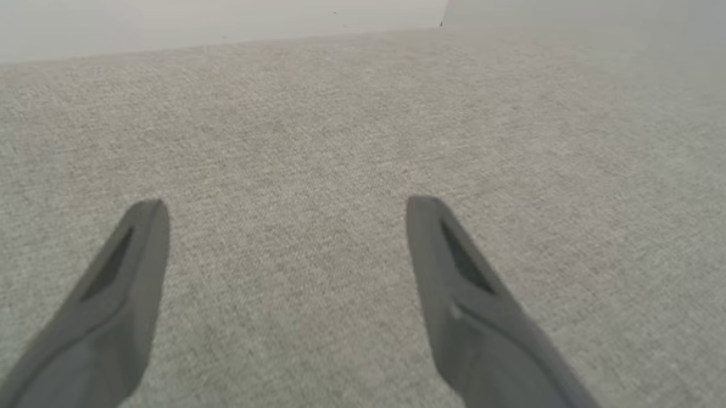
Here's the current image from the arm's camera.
The camera is separated from the point at (638,244) by 218 millimeters.
The image puts the point at (591,154) at a depth of 257 millimeters.
The image puts the point at (363,250) at a depth of 189 millimeters.
The camera is separated from the point at (300,10) by 530 millimeters.
